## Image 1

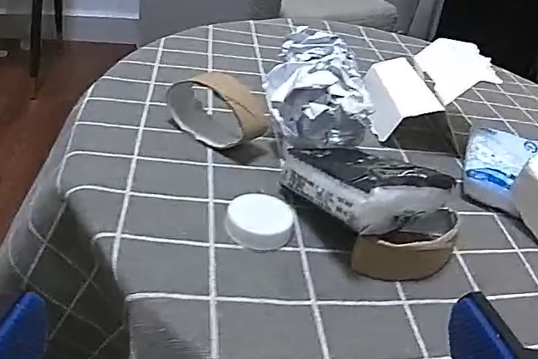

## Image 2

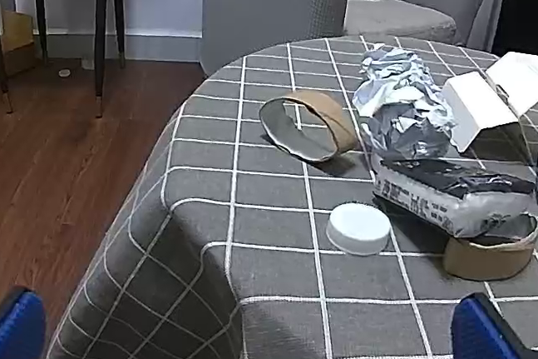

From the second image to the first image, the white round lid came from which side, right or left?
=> right
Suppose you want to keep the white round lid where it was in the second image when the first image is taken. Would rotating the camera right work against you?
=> yes
